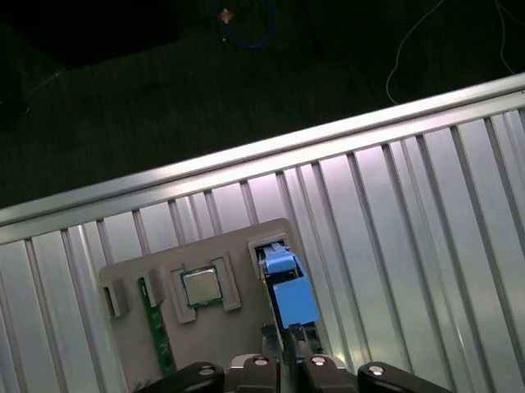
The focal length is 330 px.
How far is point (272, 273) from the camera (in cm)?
18.8
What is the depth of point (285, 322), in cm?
19.0
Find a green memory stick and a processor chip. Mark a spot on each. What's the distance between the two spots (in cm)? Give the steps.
Green memory stick: pixel (161, 341), depth ≈ 31.6 cm
Processor chip: pixel (201, 282), depth ≈ 32.2 cm
Difference across the image ≈ 6.9 cm
Depth difference = 32.2 - 31.6 = 0.6 cm
Distance = √(difference across the image² + depth difference²) = √(6.9² + 0.6²) = 6.9 cm
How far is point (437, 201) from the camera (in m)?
0.351
